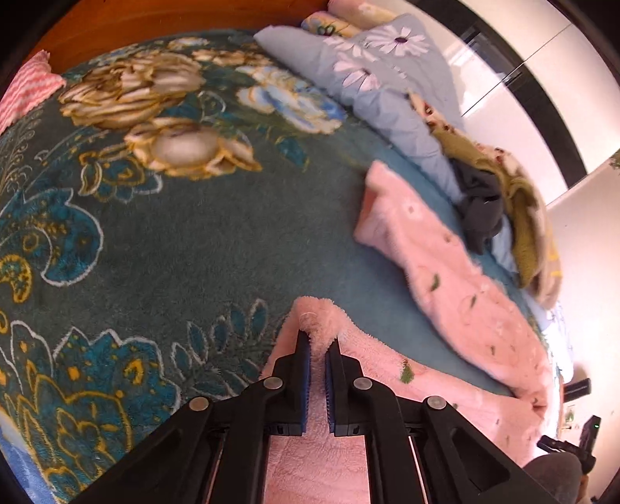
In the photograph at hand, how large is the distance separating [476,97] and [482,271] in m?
3.507

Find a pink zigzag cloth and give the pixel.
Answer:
(25, 92)

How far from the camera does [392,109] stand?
0.343 m

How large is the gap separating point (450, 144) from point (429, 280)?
32.1 cm

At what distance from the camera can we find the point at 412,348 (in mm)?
183

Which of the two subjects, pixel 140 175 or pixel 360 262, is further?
pixel 360 262

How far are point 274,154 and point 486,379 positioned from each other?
37.8 cm

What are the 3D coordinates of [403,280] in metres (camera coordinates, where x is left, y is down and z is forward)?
(-0.090, 0.027, 0.218)

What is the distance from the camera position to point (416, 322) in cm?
20.0

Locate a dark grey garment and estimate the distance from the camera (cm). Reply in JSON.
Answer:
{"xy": [479, 205], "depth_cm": 32.3}

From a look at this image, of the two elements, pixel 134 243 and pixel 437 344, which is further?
pixel 437 344

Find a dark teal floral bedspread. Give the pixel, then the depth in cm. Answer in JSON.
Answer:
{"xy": [173, 232], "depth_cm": 13.6}

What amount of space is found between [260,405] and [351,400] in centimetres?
3.1

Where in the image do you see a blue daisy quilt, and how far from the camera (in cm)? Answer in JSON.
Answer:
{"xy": [372, 76], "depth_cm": 35.3}

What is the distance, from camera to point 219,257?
14.4 centimetres

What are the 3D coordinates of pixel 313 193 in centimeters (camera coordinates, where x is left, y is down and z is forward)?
(-0.3, -5.4, 21.7)

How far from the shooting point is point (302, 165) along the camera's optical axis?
0.761ft

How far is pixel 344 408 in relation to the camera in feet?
0.213

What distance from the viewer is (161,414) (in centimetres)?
8.2

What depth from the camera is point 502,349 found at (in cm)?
25.8

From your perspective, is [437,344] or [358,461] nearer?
[358,461]
